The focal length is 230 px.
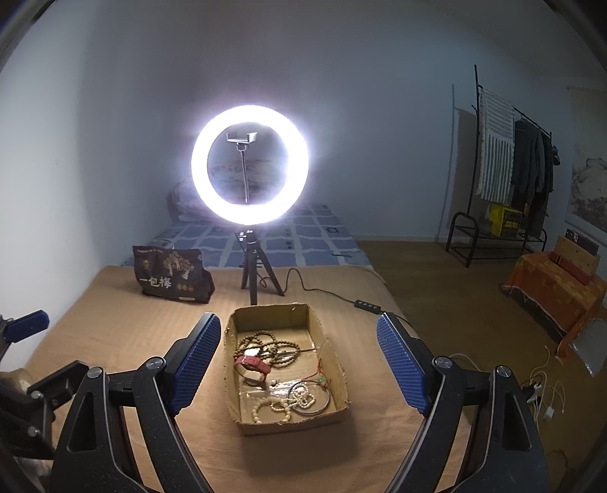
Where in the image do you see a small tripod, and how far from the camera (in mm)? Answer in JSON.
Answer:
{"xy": [252, 258], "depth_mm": 535}

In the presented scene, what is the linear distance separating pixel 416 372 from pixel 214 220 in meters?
1.310

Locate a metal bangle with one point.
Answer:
[315,398]

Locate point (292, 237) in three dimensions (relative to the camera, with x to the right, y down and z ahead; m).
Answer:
(-0.029, -0.065, 1.061)

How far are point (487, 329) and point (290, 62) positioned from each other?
2.129 meters

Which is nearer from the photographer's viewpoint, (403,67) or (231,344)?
(231,344)

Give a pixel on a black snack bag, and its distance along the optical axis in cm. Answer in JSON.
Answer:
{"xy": [171, 278], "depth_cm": 55.1}

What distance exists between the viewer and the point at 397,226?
1907 millimetres

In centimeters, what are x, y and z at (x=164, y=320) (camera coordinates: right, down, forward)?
(-32.7, 16.6, 48.5)

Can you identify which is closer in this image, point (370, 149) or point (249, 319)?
point (249, 319)

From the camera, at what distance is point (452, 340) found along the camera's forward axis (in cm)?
84.6

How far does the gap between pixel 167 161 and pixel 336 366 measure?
4.370 ft

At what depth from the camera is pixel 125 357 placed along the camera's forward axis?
355 mm

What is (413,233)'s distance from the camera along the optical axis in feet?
6.361

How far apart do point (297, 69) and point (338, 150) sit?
0.719 metres

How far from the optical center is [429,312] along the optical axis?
1058mm

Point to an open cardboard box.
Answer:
(292, 421)

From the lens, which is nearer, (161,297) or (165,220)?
(161,297)

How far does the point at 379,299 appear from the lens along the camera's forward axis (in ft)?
1.995

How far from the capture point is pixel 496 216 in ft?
4.816

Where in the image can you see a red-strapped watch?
(252, 366)

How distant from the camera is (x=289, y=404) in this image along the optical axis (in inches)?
12.42
